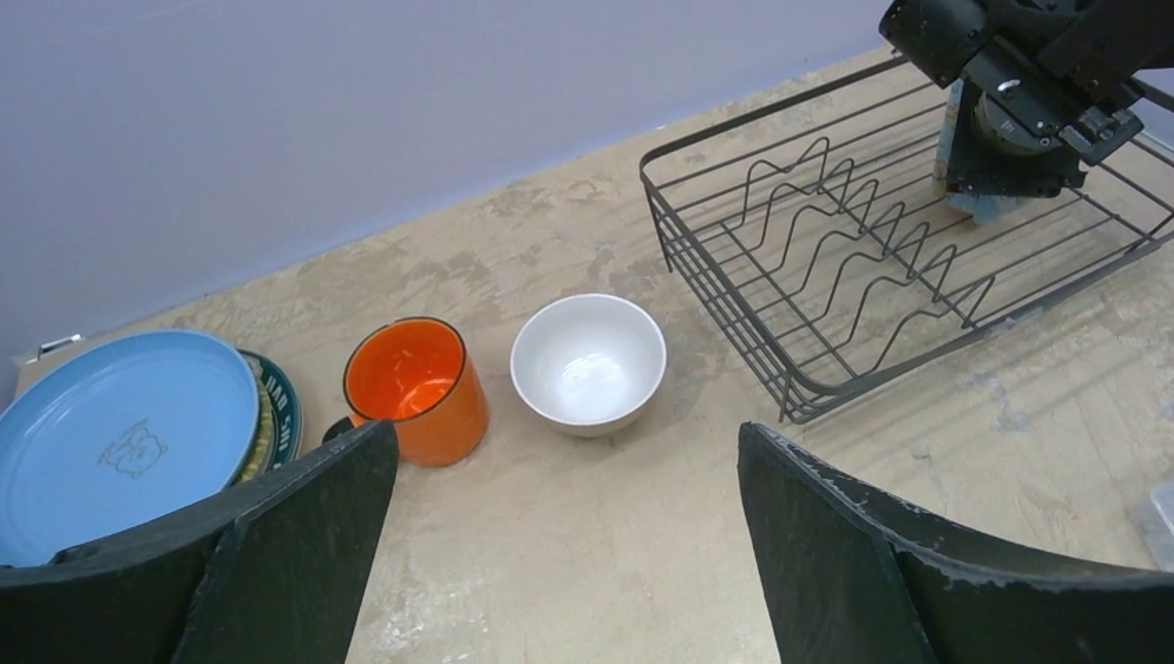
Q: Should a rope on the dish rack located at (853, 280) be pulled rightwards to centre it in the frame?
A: No
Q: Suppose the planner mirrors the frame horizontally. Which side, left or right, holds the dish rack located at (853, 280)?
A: Left
